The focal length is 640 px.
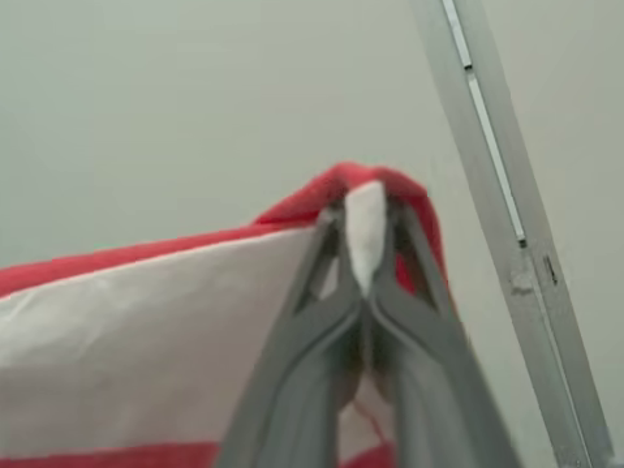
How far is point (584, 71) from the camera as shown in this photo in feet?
2.317

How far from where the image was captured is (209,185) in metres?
0.930

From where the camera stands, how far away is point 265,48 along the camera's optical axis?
84.4cm

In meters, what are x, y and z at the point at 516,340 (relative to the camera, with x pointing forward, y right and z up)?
(0.815, 0.258, -0.133)

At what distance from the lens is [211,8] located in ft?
2.814

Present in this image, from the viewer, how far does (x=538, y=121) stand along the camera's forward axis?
0.742 meters

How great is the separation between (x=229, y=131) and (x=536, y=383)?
1.716 ft

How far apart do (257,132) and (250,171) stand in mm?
56

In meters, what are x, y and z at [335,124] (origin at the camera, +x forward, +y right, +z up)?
(0.834, 0.031, 0.144)

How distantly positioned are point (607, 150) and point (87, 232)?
2.522ft

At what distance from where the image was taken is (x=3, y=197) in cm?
108.8

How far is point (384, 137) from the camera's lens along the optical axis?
2.666ft

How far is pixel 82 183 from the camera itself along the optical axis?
101.8cm

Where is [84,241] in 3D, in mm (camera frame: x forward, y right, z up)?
(1045, -361, -11)

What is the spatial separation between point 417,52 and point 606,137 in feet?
0.797

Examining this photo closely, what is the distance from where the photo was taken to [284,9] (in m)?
0.820
